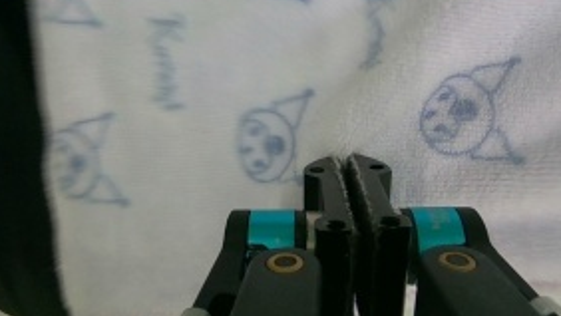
what is distance of the spot at <269, 132> to the camera
[A] 13 centimeters
[B] 9 centimeters
[C] 26 centimeters
[D] 18 centimeters
[A]
Figure out whether the spot at <371, 249> or the spot at <359, 22> is nearer the camera.
[A] the spot at <359, 22>
[B] the spot at <371, 249>
[B]
Depth reading at the spot at <164, 48>?
[A] 3 centimeters
[B] 13 centimeters
[C] 6 centimeters
[B]
how far between the spot at <371, 249> and the spot at <327, 42>
[A] 2 centimeters
[B] 7 centimeters
[C] 3 centimeters
[B]
